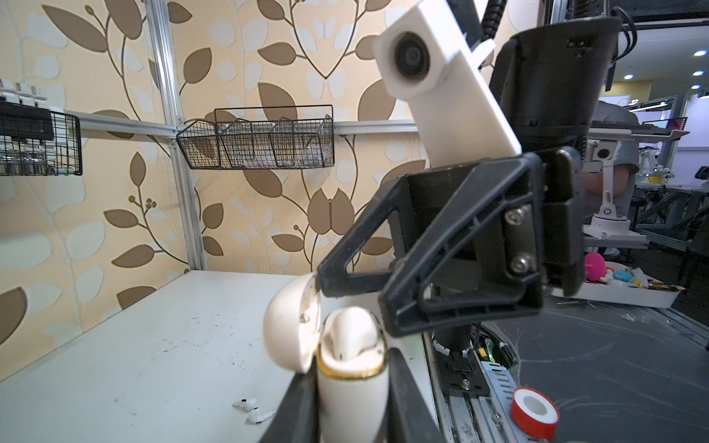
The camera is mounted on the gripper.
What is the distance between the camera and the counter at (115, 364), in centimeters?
~43.4cm
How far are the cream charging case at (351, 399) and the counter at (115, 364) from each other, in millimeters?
~590mm
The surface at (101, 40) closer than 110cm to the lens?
yes
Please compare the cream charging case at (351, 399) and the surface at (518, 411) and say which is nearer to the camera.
the cream charging case at (351, 399)
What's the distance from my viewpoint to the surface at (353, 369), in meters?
~0.069m
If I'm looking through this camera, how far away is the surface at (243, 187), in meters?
~0.782m
